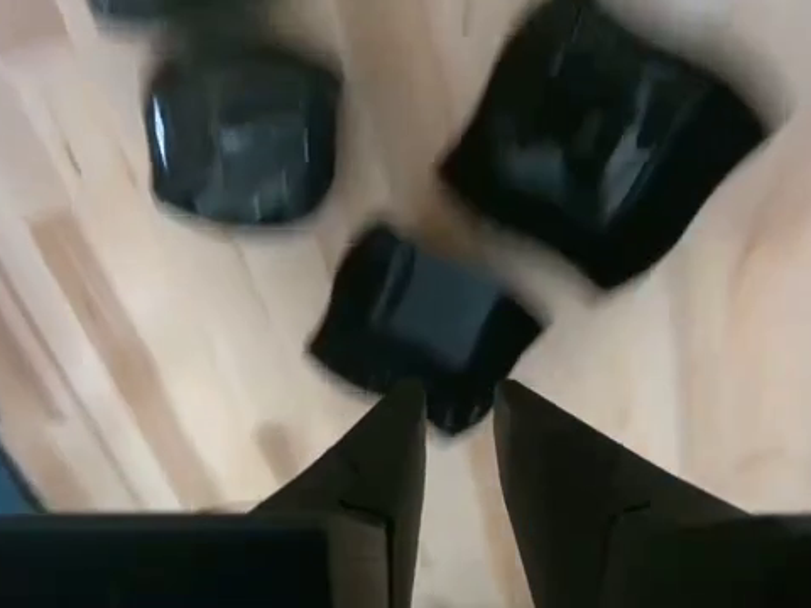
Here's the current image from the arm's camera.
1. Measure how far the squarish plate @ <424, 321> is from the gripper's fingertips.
13.9 cm.
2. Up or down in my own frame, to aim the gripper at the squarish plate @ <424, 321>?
Down.
